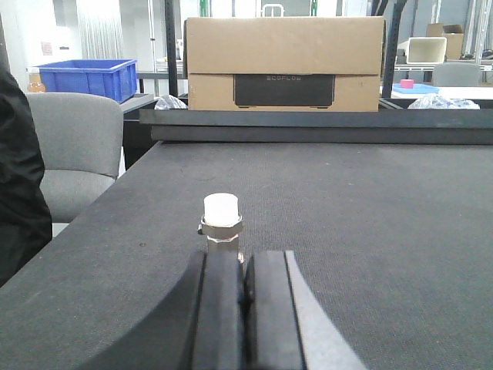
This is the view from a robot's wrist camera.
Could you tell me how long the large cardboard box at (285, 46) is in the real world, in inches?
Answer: approximately 17.8 inches
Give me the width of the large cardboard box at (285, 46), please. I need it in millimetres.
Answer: approximately 206 millimetres
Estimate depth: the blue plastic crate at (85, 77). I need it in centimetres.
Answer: approximately 136.3 centimetres
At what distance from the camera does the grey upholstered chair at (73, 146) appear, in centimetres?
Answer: approximately 112.3 centimetres
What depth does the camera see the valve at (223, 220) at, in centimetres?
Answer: approximately 35.6 centimetres
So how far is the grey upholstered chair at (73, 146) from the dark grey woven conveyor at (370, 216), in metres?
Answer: approximately 0.896 metres
